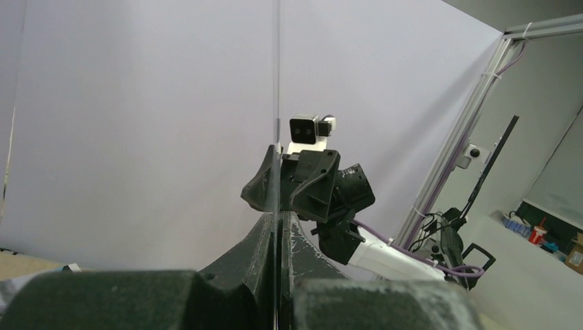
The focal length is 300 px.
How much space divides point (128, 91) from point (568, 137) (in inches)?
129.13

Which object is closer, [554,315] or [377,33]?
[377,33]

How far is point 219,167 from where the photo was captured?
2.447ft

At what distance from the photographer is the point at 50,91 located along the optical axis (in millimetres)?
663

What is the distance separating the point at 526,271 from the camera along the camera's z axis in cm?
232.1

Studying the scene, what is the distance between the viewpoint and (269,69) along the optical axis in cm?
69.3

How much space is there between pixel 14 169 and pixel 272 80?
0.66 metres

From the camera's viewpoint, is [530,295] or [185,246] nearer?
[185,246]

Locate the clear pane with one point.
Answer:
[277,82]

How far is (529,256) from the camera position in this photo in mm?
2348

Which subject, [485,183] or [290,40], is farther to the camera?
[485,183]

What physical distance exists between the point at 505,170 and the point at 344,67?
2.49m

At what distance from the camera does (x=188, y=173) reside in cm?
74.3

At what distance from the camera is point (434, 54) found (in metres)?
0.73

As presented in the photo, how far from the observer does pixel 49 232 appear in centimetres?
75.9

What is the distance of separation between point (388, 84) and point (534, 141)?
2494 mm

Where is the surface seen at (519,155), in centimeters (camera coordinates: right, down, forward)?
(190.5, -11.0, 249.2)

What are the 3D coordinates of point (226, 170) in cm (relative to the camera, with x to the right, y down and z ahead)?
(-17.6, 0.7, 75.0)
